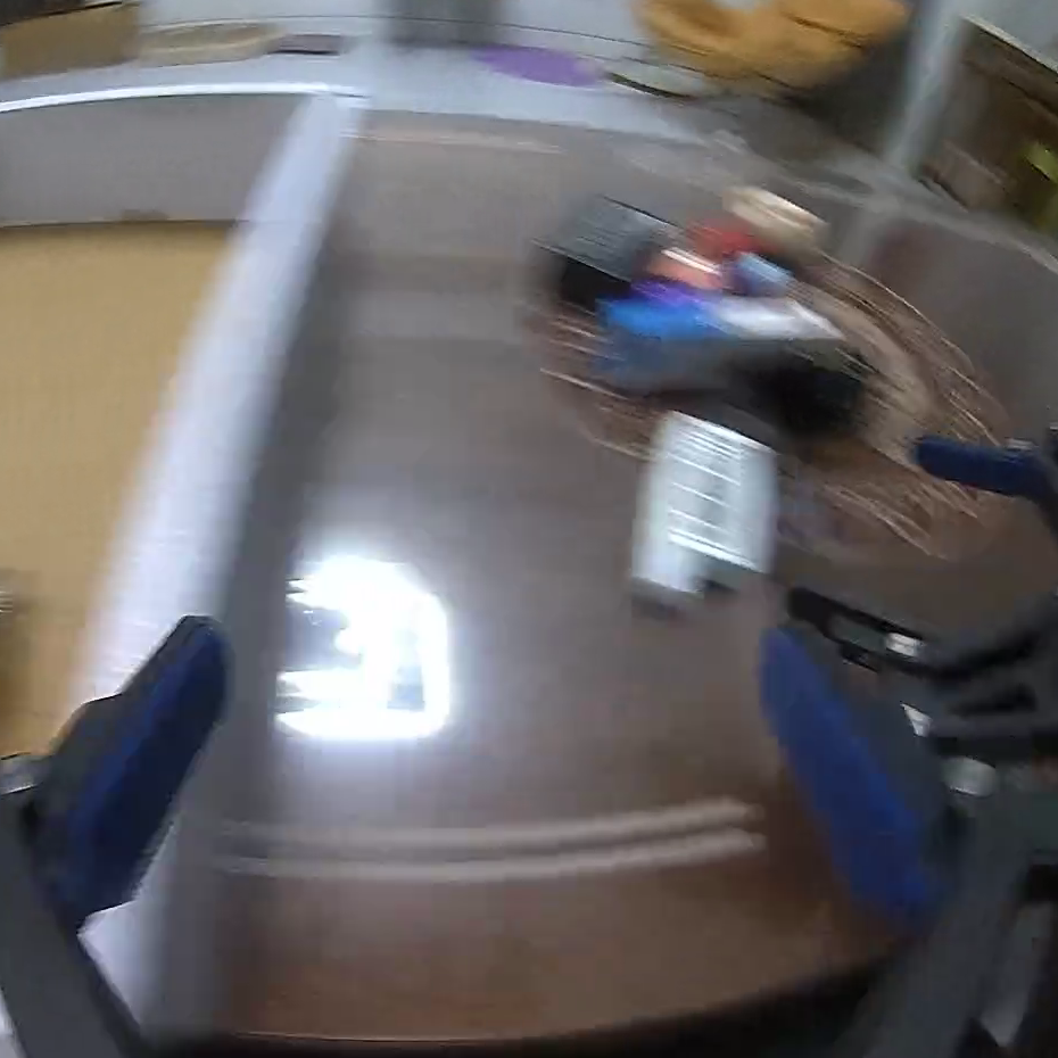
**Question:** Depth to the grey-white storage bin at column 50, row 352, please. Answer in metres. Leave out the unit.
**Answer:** 0.346

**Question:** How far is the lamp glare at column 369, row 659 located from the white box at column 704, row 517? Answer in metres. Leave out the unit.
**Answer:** 0.157

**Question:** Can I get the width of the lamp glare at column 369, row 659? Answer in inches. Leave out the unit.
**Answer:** 2.4

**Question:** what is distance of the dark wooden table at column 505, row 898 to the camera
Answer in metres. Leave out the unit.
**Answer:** 0.194

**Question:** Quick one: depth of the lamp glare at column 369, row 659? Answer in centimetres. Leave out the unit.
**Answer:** 25.2

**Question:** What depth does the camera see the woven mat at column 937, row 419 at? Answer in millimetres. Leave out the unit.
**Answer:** 404

